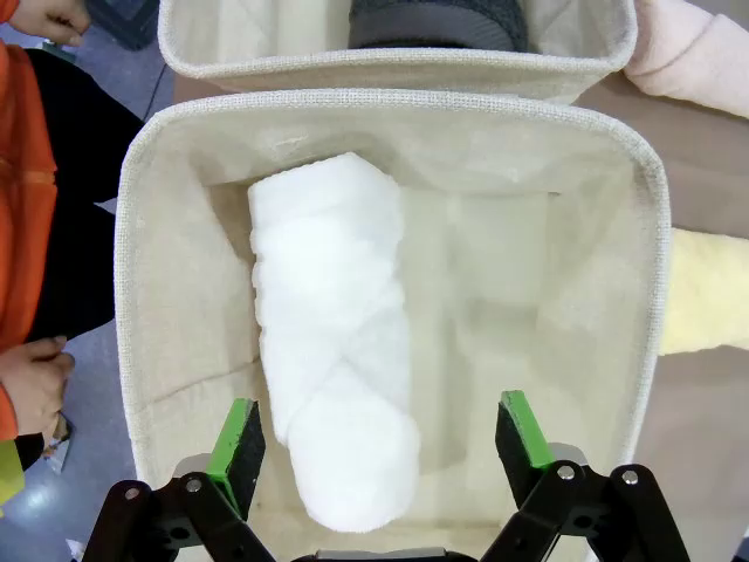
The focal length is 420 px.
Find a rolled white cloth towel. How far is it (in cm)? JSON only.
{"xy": [332, 340], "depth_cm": 21.7}
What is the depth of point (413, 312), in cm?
27.9
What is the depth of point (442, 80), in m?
0.169
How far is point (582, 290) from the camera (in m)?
0.207
